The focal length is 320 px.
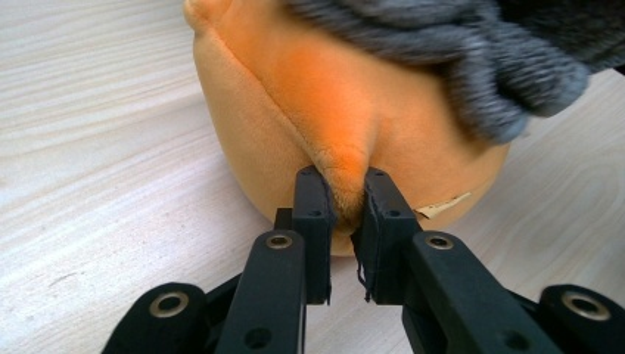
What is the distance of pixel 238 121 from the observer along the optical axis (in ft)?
0.40

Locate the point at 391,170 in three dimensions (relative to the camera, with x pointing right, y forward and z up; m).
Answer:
(0.025, 0.100, 0.002)

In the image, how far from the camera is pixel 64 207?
14.7cm

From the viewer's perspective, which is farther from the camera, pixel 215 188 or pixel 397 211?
pixel 215 188

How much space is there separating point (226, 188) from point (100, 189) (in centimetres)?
5.9

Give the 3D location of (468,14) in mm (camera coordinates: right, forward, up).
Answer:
(52, 106, 54)

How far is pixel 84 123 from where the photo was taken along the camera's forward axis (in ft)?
0.57

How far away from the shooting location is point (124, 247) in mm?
142

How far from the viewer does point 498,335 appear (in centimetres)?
4.7

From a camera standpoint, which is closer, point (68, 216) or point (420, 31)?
point (420, 31)

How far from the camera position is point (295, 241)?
0.07 metres

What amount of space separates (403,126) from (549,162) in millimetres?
197

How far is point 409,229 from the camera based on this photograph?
7.4 centimetres

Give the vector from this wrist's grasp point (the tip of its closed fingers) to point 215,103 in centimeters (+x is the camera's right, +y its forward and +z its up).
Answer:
(-4.6, 0.6, 3.5)

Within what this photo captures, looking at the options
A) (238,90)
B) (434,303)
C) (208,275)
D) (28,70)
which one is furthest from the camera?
(28,70)

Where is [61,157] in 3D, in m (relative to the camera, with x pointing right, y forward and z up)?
(-0.127, 0.160, 0.010)

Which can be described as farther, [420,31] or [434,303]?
[420,31]

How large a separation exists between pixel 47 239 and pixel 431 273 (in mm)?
157

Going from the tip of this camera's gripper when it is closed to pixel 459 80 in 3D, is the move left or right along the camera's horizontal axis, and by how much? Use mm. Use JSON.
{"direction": "right", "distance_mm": 34}

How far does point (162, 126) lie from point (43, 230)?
76 mm

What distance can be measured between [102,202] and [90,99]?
7.2 centimetres

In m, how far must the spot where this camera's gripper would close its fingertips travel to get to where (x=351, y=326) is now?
0.07

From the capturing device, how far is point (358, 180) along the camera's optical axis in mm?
89

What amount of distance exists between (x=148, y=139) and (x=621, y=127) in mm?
373

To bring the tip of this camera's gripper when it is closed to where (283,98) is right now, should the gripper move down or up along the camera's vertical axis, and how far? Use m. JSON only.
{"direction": "up", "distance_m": 0.035}

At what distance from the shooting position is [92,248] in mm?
139

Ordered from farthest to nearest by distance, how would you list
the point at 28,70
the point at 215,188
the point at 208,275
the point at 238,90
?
the point at 28,70 > the point at 215,188 > the point at 208,275 > the point at 238,90
